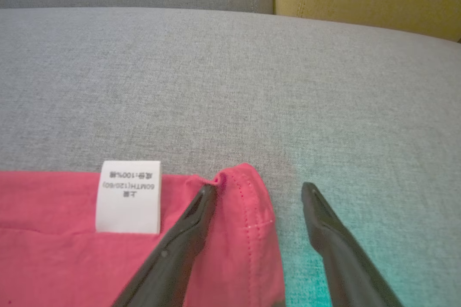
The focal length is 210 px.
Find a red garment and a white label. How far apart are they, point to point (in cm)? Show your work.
Red garment: at (55, 266), depth ≈ 8.5 cm
White label: at (128, 195), depth ≈ 9.2 cm
Difference in the image plane ≈ 4.0 cm
Depth difference = 9.2 - 8.5 = 0.7 cm
Distance = √(difference in the image plane² + depth difference²) = √(4.0² + 0.7²) = 4.1 cm
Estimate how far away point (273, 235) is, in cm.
9.7
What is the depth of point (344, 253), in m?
0.070
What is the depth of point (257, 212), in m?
0.098
